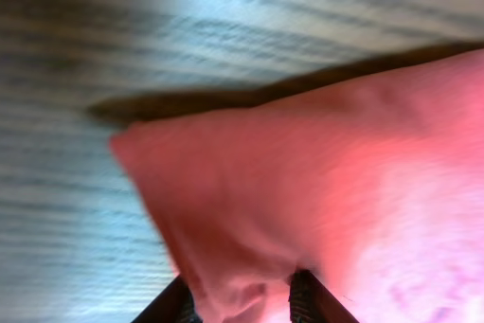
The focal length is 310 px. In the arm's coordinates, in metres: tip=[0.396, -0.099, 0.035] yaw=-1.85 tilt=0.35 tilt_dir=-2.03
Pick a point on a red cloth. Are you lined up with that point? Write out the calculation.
Red cloth: pixel (369, 181)
Spot straight below the gripper: (228, 236)
Offset right in the picture ≈ 0.059 m
Offset up in the picture ≈ 0.012 m
Picture right, in the arm's axes = (cos(yaw), sin(yaw)) = (cos(-1.85), sin(-1.85)) = (-0.276, -0.961)
Picture up, in the arm's axes = (-sin(yaw), cos(yaw)) = (0.961, -0.276)
Move = offset right × picture right + offset up × picture up = 0.059 × (-0.276, -0.961) + 0.012 × (0.961, -0.276) = (-0.005, -0.060) m
Target = tip + move = (0.396, -0.099) + (-0.005, -0.060) = (0.391, -0.159) m
Distance to move = √((-0.005)² + (-0.060)²) = 0.060 m
Lined up (within 0.02 m)? 0.060 ≥ 0.02, so no
